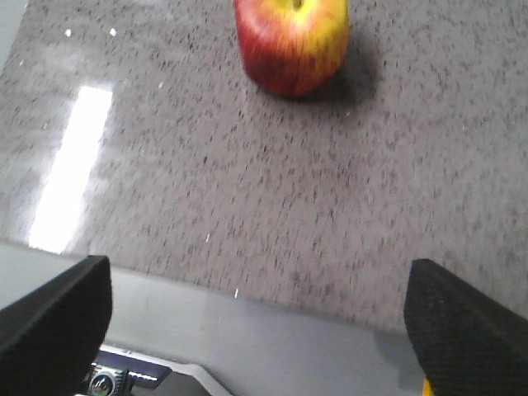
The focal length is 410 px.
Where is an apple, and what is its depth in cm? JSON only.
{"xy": [292, 40], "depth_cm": 21.5}
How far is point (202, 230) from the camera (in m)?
0.25
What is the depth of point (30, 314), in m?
0.08
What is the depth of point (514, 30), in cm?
29.1
